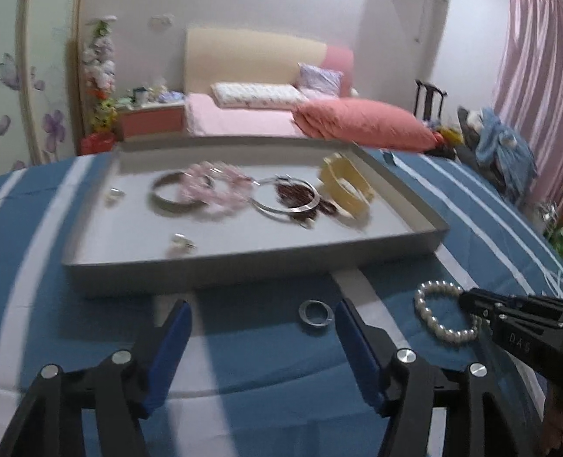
does the grey tray at (x=247, y=261) sit closer to the lens than pixel (x=416, y=198) does
(A) No
(B) Yes
Answer: B
Which has more distance from the camera: pixel (x=71, y=288) or pixel (x=361, y=180)?
(A) pixel (x=71, y=288)
(B) pixel (x=361, y=180)
Answer: B
Report the depth value at pixel (x=254, y=265).
(A) 399 mm
(B) 615 mm
(C) 258 mm
(D) 168 mm
Answer: D
What's the distance from my viewpoint to pixel (x=287, y=127)?
(A) 676 mm
(B) 1444 mm
(C) 316 mm
Answer: B
I want to know how far pixel (x=146, y=197) is from the camera.
(A) 241 mm
(B) 161 mm
Answer: A
please estimate depth for pixel (x=317, y=383)
(A) 133 mm
(B) 29 mm
(C) 62 mm
(D) 14 mm
Answer: A
Pixel (x=317, y=383) and pixel (x=254, y=265): distance?
(A) 83 mm
(B) 43 mm
Answer: A
In the actual world, the grey tray at (x=247, y=261) is how far from pixel (x=146, y=197)?
(A) 493 mm
(B) 147 mm
(C) 81 mm
(D) 270 mm
Answer: B
